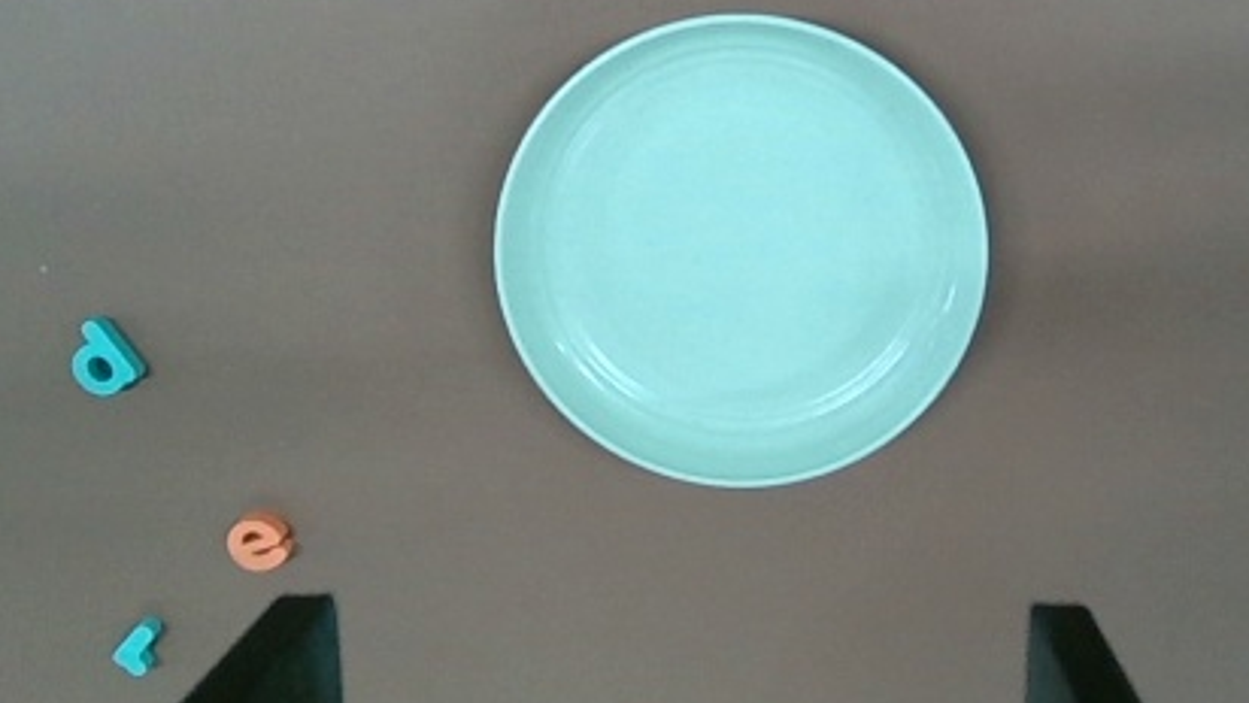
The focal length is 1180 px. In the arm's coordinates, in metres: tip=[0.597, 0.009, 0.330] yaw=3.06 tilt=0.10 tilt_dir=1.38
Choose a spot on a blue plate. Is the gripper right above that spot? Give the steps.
Blue plate: pixel (741, 228)
Going straight down, the gripper lands at: (745, 174)
Error right in the image ≈ -0.002 m
Error up in the image ≈ -0.023 m
Image right, in the arm's axes = (cos(yaw), sin(yaw)) = (cos(3.06), sin(3.06)) = (-0.997, 0.082)
Image up, in the arm's axes = (-sin(yaw), cos(yaw)) = (-0.082, -0.997)
Move = error right × image right + error up × image up = -0.002 × (-0.997, 0.082) + (-0.023) × (-0.082, -0.997) = (0.004, 0.023) m
New position = tip + move = (0.597, 0.009) + (0.004, 0.023) = (0.601, 0.032) m
Length of the move = √(0.004² + 0.023²) = 0.023 m
Lined up (within 0.02 m)? 0.023 ≥ 0.02, so no
